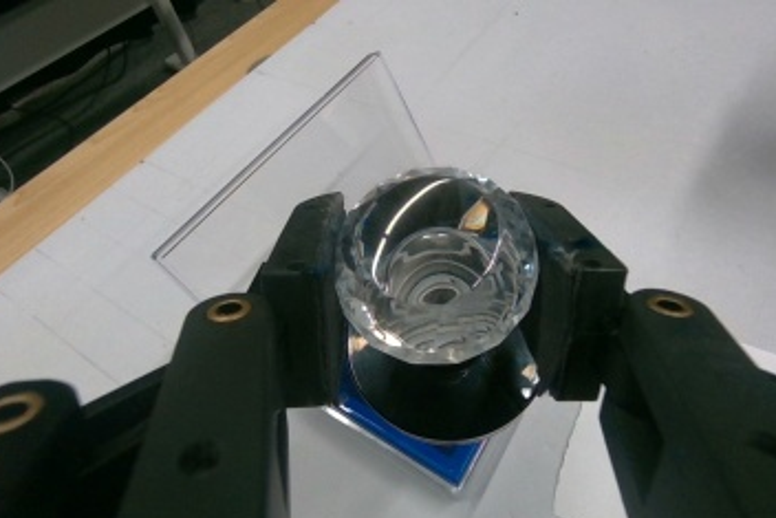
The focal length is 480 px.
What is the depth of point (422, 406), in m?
0.103
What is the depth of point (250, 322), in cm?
7.4
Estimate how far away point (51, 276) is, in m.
0.289
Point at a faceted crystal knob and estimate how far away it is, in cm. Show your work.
Pixel: (435, 252)
Edges: (437, 168), (437, 362)
Span in pixels = 362 - 168 = 194 px
True span ≈ 4.1 cm
Distance from the camera = focal length · true span / span in pixels = 480 · 4.1 / 194 = 10.1 cm
